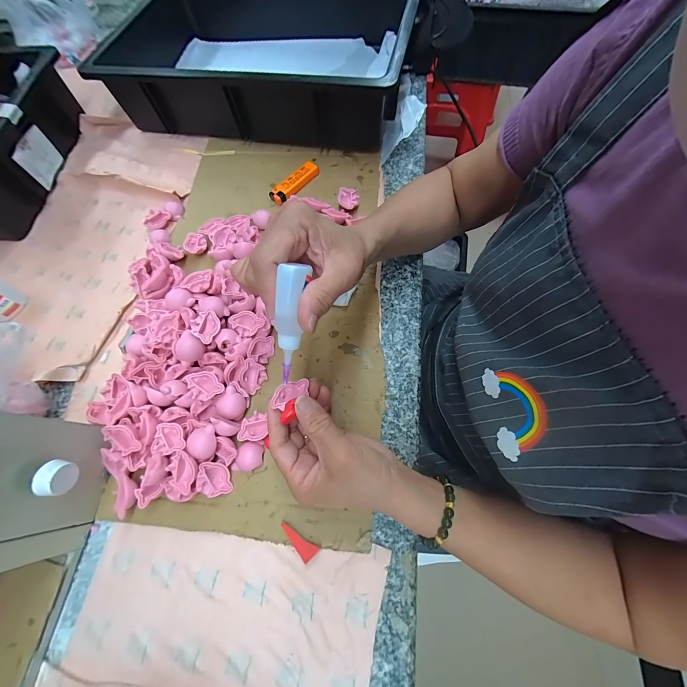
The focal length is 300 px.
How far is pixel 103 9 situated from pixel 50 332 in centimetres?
76.6

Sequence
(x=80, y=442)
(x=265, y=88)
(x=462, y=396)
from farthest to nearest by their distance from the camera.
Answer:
1. (x=265, y=88)
2. (x=462, y=396)
3. (x=80, y=442)

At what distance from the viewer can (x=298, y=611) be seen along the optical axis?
9.96 inches

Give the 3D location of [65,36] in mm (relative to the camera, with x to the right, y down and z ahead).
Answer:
(-525, -579, 561)

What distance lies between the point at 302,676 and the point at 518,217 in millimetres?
410

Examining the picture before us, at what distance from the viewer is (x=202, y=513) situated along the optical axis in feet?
0.92

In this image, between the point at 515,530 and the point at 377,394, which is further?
the point at 377,394

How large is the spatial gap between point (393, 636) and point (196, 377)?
0.939ft

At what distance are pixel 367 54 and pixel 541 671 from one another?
1.73 meters

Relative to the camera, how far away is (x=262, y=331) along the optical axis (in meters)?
0.33

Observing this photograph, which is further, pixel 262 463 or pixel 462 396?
pixel 462 396

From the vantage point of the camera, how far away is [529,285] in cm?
21.7

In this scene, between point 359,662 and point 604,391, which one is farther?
point 359,662

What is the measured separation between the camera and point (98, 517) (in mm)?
288

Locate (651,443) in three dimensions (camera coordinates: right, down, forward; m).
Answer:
(0.159, 0.052, 0.153)

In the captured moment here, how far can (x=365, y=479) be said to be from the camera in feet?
0.75

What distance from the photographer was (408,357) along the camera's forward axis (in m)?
0.34

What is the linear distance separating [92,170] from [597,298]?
63.3 cm

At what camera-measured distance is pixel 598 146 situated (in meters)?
0.19

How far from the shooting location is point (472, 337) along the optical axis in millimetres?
276

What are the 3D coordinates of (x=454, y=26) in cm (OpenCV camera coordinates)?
(22.3, -63.7, 59.7)

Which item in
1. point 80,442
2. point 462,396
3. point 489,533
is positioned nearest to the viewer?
point 489,533

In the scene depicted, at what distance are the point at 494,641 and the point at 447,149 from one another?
2.13 meters
